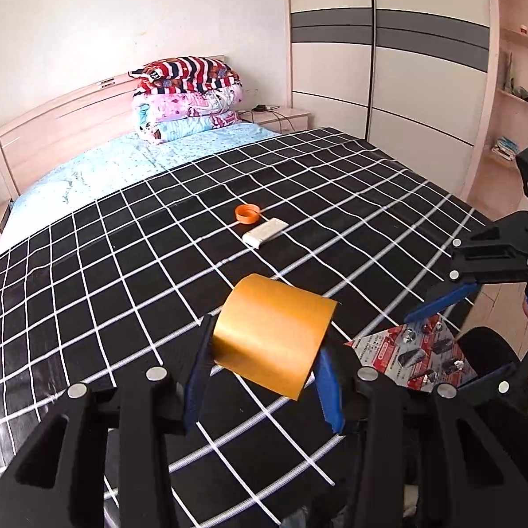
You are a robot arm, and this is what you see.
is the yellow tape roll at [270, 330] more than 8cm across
no
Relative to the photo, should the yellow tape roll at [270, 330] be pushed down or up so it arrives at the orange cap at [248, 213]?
up
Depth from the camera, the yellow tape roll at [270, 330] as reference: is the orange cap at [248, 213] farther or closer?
farther
